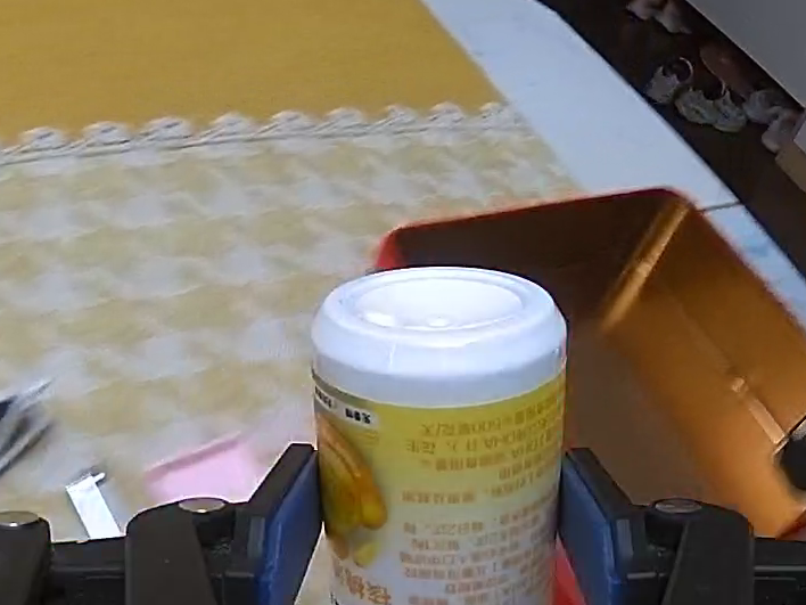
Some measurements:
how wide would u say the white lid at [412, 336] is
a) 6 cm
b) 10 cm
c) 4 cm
c
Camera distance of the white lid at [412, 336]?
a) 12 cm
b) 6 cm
a
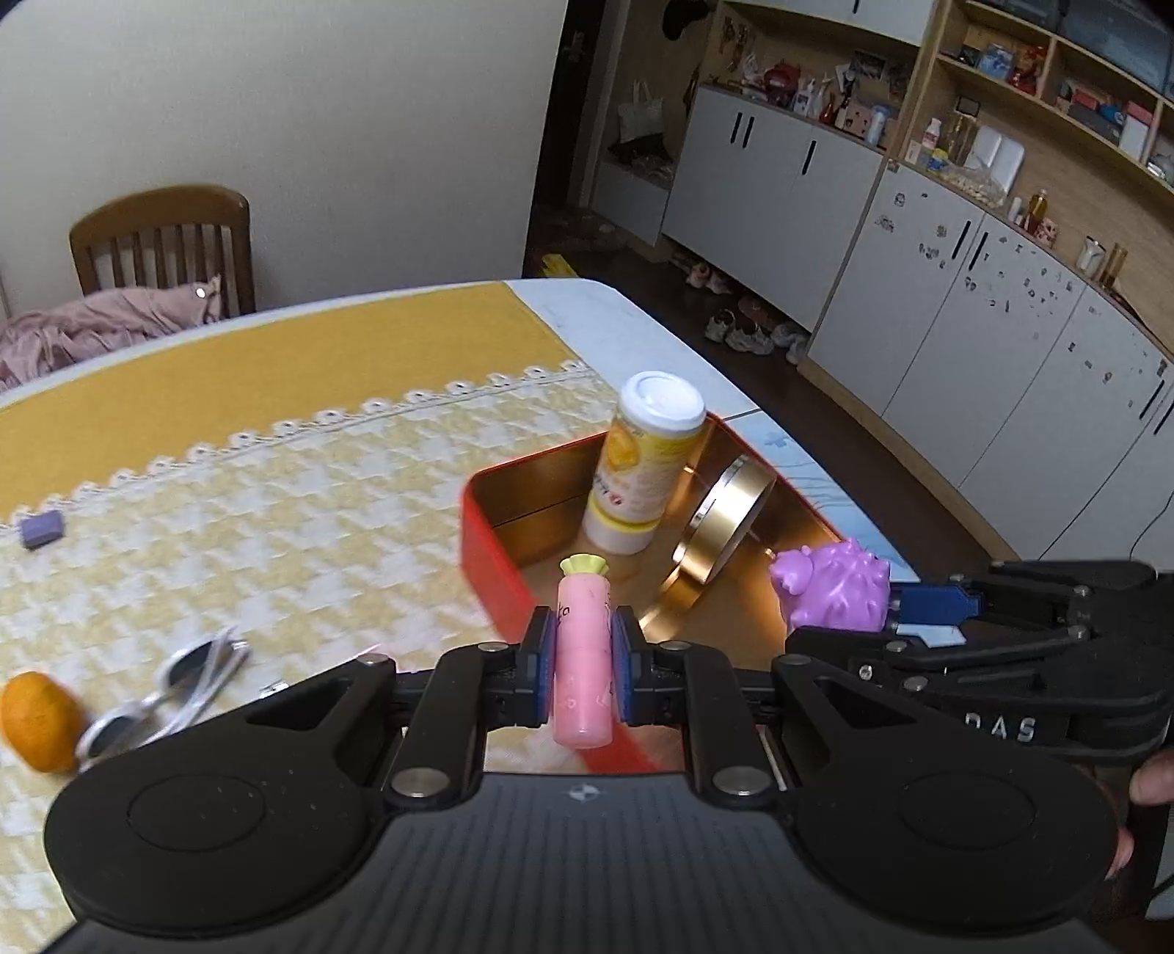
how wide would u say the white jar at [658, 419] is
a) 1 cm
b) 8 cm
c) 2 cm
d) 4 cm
d
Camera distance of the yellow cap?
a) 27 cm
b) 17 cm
b
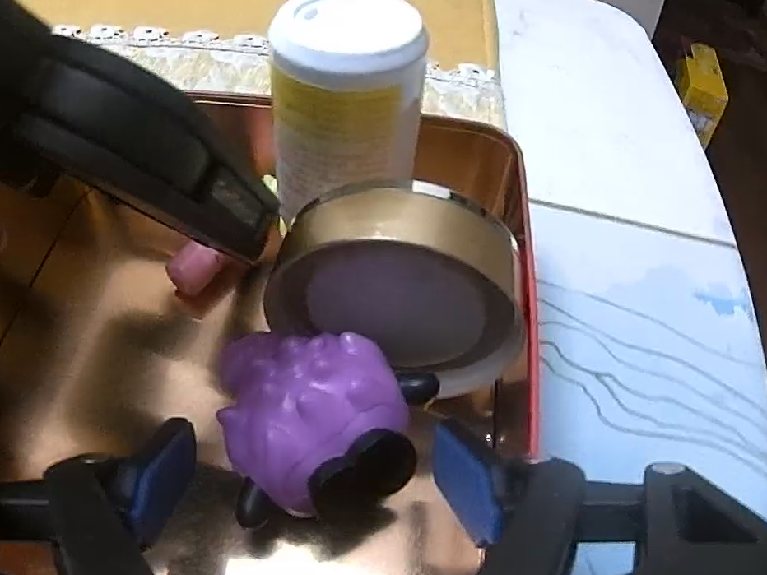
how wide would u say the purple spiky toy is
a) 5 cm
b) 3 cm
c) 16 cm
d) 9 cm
a
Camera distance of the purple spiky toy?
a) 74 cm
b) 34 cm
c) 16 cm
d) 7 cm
c
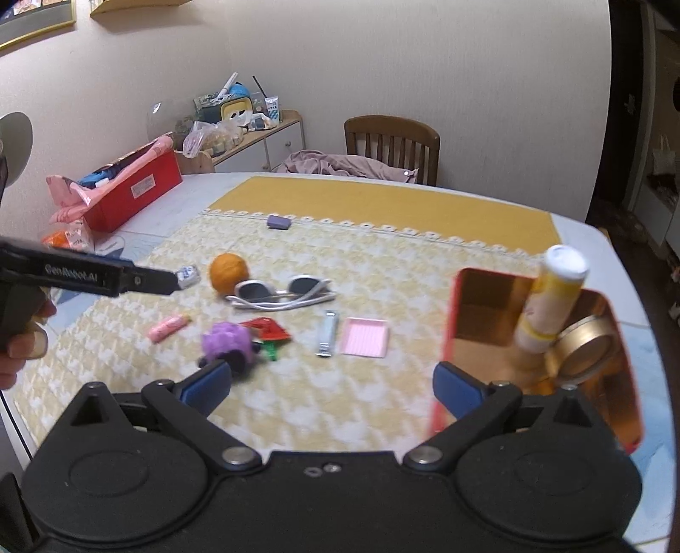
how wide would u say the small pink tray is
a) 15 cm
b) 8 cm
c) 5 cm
c
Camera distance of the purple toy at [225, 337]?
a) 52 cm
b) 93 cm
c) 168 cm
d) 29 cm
d
